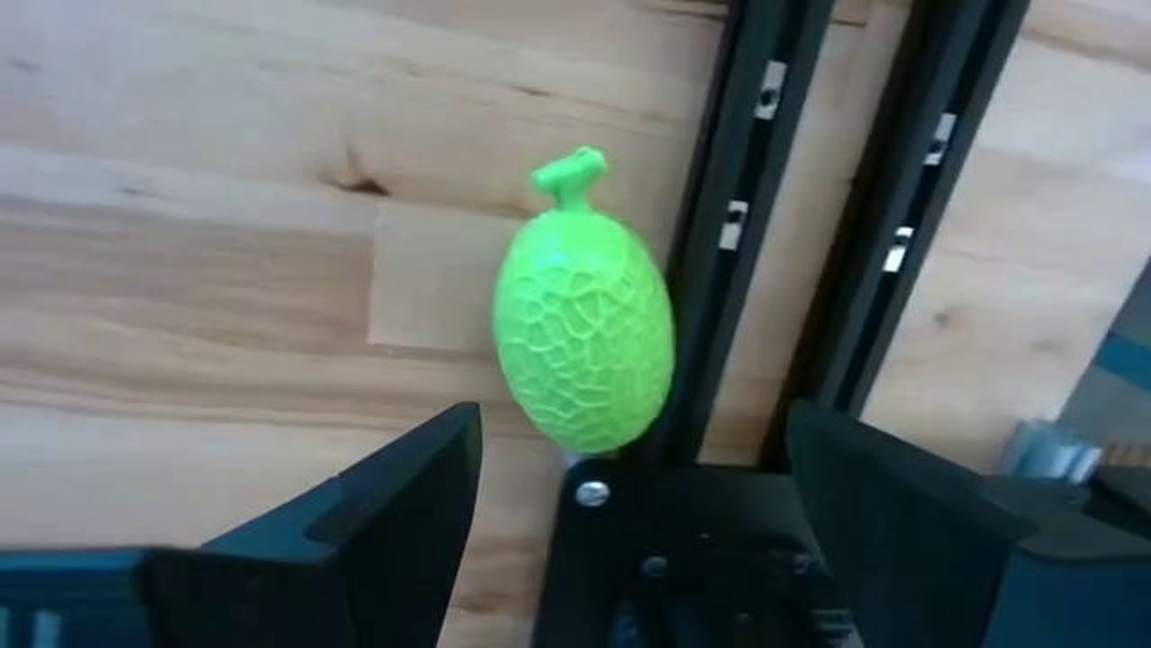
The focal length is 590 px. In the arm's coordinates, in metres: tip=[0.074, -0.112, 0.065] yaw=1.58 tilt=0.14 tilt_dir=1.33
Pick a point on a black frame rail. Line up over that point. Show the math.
Black frame rail: at (961, 35)
Going straight down, the gripper lands at: (606, 348)
Offset right in the picture ≈ 0.102 m
Offset up in the picture ≈ 0.072 m
Picture right, in the arm's axes = (cos(yaw), sin(yaw)) = (cos(1.58), sin(1.58)) = (-0.009, 1.000)
Picture up, in the arm's axes = (-sin(yaw), cos(yaw)) = (-1.000, -0.009)
Move = offset right · picture right + offset up · picture up = 0.102 · (-0.009, 1.000) + 0.072 · (-1.000, -0.009) = (-0.073, 0.101) m
New position = tip + move = (0.074, -0.112) + (-0.073, 0.101) = (0.001, -0.011) m
Distance to move = √((-0.073)² + 0.101²) = 0.125 m
Lined up already (within 0.02 m)? 0.125 ≥ 0.02, so no
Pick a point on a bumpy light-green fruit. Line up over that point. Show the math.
Bumpy light-green fruit: at (581, 317)
Going straight down, the gripper lands at: (606, 348)
Offset right in the picture ≈ -0.006 m
Offset up in the picture ≈ 0.008 m
Picture right, in the arm's axes = (cos(yaw), sin(yaw)) = (cos(1.58), sin(1.58)) = (-0.009, 1.000)
Picture up, in the arm's axes = (-sin(yaw), cos(yaw)) = (-1.000, -0.009)
Move = offset right · picture right + offset up · picture up = -0.006 · (-0.009, 1.000) + 0.008 · (-1.000, -0.009) = (-0.008, -0.006) m
New position = tip + move = (0.074, -0.112) + (-0.008, -0.006) = (0.066, -0.118) m
Distance to move = √((-0.008)² + (-0.006)²) = 0.010 m
Lined up already (within 0.02 m)? 0.010 < 0.02, so yes
